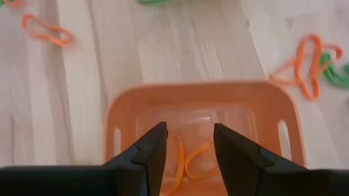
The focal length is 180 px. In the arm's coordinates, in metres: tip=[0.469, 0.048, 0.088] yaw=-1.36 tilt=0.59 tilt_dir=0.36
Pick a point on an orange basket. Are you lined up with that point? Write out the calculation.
Orange basket: pixel (202, 89)
Spot straight below the gripper: (192, 133)
Offset right in the image ≈ 0.010 m
Offset up in the image ≈ 0.036 m
Image right, in the arm's axes = (cos(yaw), sin(yaw)) = (cos(-1.36), sin(-1.36)) = (0.209, -0.978)
Image up, in the arm's axes = (-sin(yaw), cos(yaw)) = (0.978, 0.209)
Move = offset right × image right + offset up × image up = 0.010 × (0.209, -0.978) + 0.036 × (0.978, 0.209) = (0.037, -0.002) m
Target = tip + move = (0.469, 0.048) + (0.037, -0.002) = (0.506, 0.046) m
Length of the move = √(0.037² + (-0.002)²) = 0.037 m
Lined up (within 0.02 m)? 0.037 ≥ 0.02, so no
